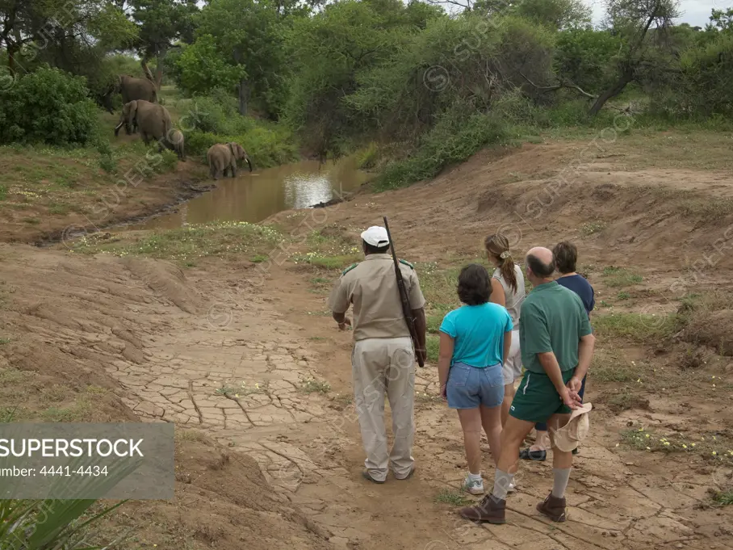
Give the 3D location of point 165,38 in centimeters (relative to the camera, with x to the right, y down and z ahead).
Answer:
(-1106, -1299, 4412)

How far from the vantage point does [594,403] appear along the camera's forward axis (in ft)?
23.7

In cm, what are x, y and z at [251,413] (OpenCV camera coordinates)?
(-99, 120, 695)

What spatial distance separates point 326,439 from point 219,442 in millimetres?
885

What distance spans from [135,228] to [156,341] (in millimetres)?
12798

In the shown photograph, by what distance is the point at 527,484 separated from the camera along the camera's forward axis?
18.3 feet

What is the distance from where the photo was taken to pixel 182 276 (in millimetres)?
11898

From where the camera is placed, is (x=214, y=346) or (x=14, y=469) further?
(x=214, y=346)

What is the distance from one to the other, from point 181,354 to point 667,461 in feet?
15.9

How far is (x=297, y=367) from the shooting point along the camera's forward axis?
332 inches

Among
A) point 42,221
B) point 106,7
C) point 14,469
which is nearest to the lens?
point 14,469

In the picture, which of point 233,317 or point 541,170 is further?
point 541,170

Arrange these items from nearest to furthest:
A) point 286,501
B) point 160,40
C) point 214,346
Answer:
point 286,501
point 214,346
point 160,40

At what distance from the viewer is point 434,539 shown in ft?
15.8

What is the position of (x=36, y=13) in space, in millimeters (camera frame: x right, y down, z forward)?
(-11068, -8779, 26882)

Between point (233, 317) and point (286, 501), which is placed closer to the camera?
point (286, 501)

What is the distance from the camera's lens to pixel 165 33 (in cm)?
4375

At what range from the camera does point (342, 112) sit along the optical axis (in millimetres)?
24741

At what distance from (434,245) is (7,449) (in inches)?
462

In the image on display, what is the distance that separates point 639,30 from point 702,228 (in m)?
14.6

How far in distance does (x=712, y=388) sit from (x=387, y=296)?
3634 mm

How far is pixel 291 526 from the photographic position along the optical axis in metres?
4.56

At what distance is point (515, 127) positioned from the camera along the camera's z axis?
21246mm
